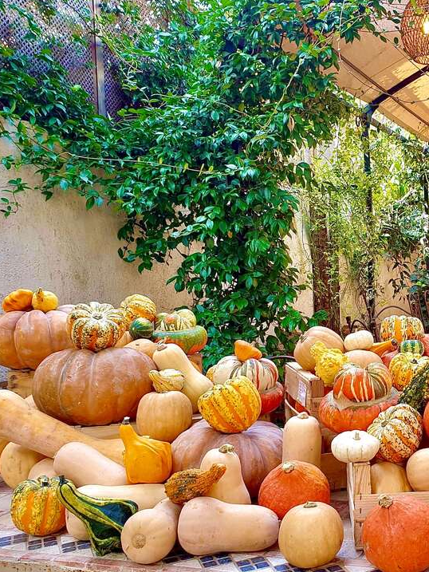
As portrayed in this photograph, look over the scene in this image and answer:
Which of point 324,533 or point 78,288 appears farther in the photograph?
point 78,288

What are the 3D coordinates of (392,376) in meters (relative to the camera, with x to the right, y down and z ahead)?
(0.60, 0.30, 1.85)

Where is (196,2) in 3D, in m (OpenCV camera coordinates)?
(-0.18, -2.79, 5.36)

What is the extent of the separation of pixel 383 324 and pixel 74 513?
5.00 ft

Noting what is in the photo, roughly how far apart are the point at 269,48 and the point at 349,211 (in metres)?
3.43

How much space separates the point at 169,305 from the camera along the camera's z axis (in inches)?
206

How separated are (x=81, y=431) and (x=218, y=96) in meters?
3.14

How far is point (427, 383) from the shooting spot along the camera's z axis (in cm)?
155

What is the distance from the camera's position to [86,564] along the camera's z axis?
1.28 m

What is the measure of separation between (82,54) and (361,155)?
4195 mm

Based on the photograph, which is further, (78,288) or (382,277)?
(382,277)

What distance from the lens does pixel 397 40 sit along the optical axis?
4.00 metres

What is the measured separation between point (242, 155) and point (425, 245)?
402 cm

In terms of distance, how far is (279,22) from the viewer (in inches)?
158

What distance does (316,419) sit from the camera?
1697 mm

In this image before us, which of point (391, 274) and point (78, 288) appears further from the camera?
point (391, 274)

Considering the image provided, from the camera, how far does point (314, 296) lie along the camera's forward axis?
7.52 m

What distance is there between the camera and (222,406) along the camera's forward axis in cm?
164

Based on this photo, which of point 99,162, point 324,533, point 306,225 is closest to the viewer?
point 324,533

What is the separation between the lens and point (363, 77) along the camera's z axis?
532 centimetres

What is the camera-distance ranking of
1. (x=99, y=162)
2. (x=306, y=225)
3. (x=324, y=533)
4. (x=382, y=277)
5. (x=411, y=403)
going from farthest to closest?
(x=382, y=277)
(x=306, y=225)
(x=99, y=162)
(x=411, y=403)
(x=324, y=533)

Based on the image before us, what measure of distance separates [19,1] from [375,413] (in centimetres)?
370

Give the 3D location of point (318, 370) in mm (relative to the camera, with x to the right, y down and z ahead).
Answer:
(349, 284, 1837)
